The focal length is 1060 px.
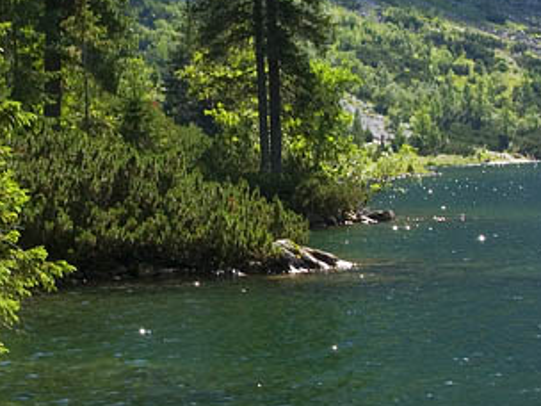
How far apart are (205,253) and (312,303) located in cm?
698

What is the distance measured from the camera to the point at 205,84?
57149 millimetres

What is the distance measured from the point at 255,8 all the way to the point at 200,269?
1958cm

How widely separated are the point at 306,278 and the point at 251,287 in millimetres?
2497

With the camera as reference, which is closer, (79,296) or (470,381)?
(470,381)

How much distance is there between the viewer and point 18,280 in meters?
10.4

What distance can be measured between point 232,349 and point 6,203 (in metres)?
12.9

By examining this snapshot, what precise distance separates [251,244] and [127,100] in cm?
2193

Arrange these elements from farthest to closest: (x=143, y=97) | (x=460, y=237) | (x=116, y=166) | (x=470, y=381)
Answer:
(x=143, y=97) → (x=460, y=237) → (x=116, y=166) → (x=470, y=381)

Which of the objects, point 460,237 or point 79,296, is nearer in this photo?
point 79,296

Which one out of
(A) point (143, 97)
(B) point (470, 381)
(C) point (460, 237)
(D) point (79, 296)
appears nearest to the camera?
(B) point (470, 381)

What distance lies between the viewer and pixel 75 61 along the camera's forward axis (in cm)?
4883

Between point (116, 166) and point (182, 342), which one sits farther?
point (116, 166)

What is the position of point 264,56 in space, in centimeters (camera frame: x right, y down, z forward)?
(-34, -708, 5155)

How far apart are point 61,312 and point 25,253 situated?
57.4 feet

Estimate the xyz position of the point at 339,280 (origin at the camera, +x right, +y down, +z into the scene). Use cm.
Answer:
(210, 242, 3363)

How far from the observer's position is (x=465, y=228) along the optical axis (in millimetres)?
51868

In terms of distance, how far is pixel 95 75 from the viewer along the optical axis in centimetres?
5130

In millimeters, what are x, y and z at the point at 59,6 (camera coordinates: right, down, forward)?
(-9512, -8874, 47345)

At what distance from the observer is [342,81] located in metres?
58.3

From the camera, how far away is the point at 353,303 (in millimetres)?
29044

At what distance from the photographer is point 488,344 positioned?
23.8 meters

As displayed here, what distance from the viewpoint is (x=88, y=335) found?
24145 mm
